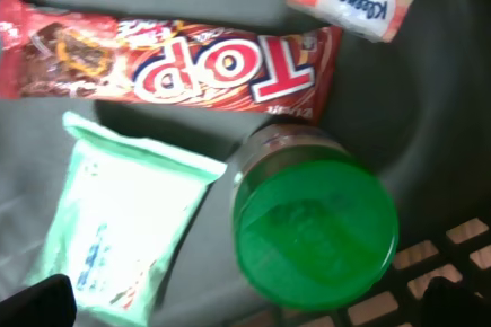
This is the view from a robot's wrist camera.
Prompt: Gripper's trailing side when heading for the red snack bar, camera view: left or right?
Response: right

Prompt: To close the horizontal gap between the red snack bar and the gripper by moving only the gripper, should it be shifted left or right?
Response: left

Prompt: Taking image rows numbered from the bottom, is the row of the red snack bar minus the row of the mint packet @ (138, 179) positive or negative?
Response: positive

